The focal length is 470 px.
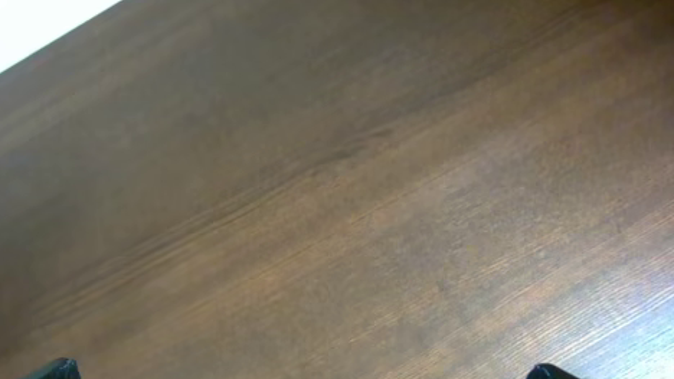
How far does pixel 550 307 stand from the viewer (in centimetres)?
44.8

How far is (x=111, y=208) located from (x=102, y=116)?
0.468ft

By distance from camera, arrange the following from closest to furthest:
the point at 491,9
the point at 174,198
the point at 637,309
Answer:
the point at 637,309 → the point at 174,198 → the point at 491,9

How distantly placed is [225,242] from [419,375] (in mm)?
248

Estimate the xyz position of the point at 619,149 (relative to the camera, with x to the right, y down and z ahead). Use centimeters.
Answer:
(28.7, -4.0, 49.9)

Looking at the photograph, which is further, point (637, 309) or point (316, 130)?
point (316, 130)

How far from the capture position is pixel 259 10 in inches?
25.52

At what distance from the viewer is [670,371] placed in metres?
0.41

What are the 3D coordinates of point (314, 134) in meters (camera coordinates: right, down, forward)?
(-0.027, -0.064, 0.558)

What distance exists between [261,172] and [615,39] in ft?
1.39

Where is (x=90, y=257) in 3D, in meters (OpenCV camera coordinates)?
(-0.298, 0.081, 0.537)

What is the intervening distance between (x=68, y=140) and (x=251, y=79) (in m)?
0.27

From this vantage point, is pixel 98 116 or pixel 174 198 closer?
pixel 174 198

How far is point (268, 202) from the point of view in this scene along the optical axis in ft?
1.74

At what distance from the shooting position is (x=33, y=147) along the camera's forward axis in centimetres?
61.6

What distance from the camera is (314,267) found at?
1.620ft

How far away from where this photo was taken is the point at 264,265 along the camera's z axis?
502mm

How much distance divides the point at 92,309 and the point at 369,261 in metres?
0.32

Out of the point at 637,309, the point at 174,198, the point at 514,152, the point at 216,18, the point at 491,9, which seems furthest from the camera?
the point at 216,18

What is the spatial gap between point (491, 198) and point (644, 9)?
28.7 cm

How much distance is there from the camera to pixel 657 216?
0.47 metres

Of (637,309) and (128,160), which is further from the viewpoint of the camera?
(128,160)

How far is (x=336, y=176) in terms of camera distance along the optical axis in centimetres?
53.2
